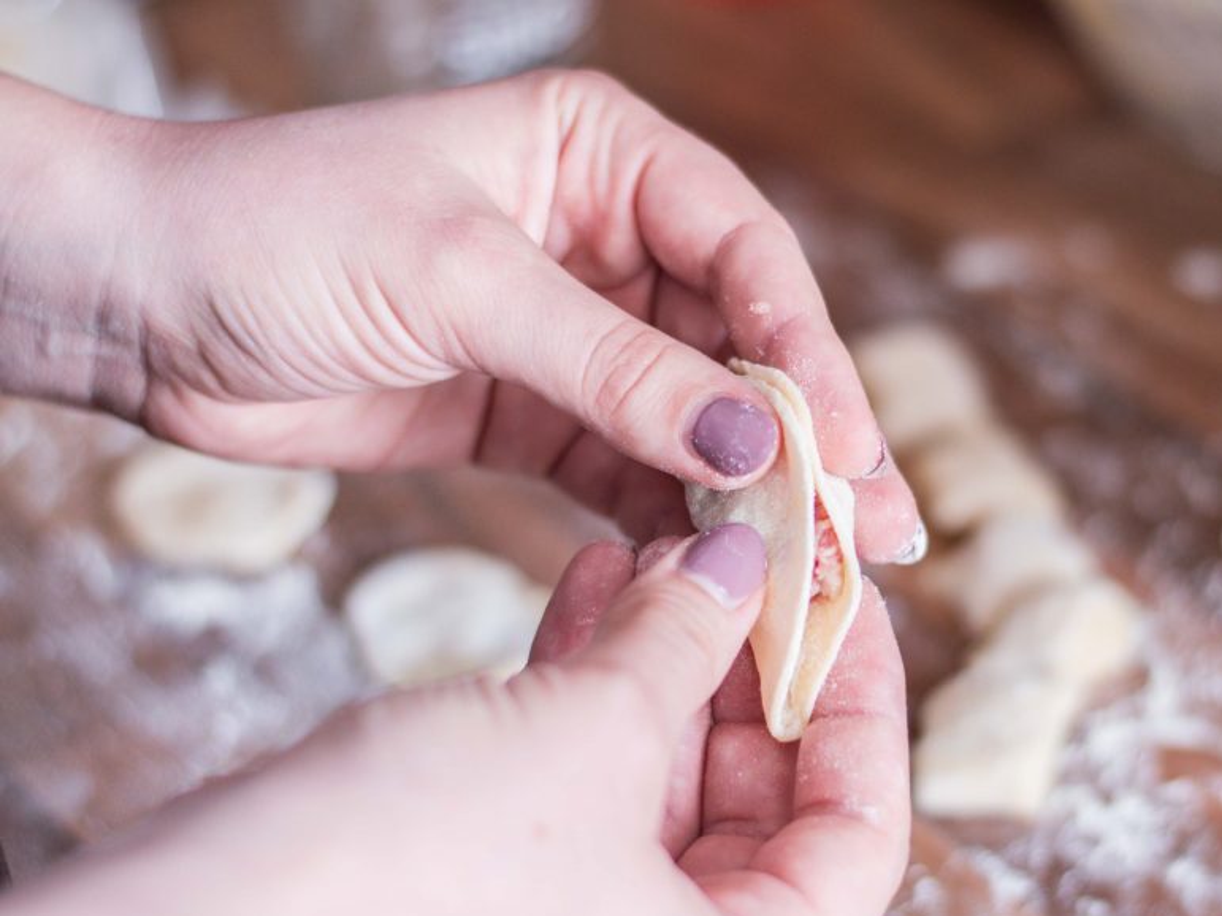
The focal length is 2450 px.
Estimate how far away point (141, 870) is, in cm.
47.4
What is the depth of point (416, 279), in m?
0.600
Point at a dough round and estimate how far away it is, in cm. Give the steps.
Pixel: (217, 509)
Opposite edges: (113, 499), (325, 519)
Apparent size = sqrt((325 - 113)^2 + (519 - 499)^2) = 213 px
True size: about 6.8 cm
Distance from the camera = focal length * true size / apparent size = 2450 * 6.8 / 213 = 78.2 cm
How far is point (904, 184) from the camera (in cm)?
94.6
